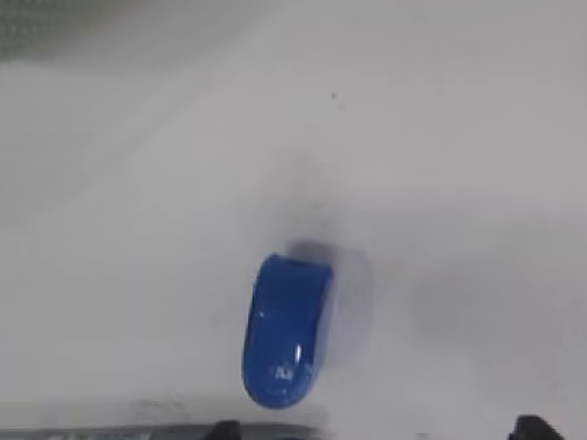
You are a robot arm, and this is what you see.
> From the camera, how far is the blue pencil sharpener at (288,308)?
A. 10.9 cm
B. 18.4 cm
B. 18.4 cm
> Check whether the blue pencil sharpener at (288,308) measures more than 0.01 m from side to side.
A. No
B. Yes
B. Yes
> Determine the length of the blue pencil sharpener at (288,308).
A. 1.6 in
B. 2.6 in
A. 1.6 in
